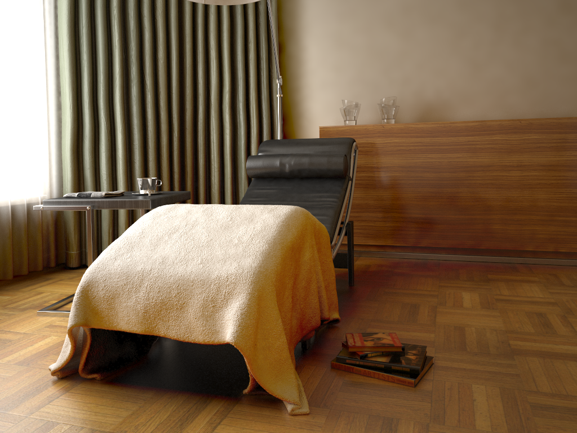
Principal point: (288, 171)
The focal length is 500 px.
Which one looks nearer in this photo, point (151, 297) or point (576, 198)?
point (151, 297)

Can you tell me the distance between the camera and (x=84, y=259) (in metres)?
3.22

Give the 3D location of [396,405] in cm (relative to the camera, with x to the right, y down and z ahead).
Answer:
(30, 65, 138)

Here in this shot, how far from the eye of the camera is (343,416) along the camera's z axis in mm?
1320

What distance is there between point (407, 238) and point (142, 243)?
6.88 ft

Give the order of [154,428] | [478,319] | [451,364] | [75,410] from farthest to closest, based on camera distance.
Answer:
1. [478,319]
2. [451,364]
3. [75,410]
4. [154,428]

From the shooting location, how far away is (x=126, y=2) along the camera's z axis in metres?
3.26

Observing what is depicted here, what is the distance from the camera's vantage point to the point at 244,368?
1.64 metres

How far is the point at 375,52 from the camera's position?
375cm

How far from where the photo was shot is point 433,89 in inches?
143

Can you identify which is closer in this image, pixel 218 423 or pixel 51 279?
pixel 218 423

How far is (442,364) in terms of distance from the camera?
1638 millimetres

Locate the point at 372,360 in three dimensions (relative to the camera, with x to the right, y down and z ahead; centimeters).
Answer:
(27, 60, 158)

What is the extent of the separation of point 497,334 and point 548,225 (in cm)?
141

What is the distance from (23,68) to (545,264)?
132 inches

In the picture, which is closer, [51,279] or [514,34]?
[51,279]

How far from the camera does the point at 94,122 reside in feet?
10.6

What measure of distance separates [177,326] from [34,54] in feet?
7.33

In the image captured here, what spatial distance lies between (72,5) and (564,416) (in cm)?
320

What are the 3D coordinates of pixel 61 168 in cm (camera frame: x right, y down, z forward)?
(-145, -2, 317)

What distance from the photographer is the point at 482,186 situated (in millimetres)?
3141

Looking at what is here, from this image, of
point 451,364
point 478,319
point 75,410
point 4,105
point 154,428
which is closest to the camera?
point 154,428

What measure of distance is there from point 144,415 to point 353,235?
5.03 ft
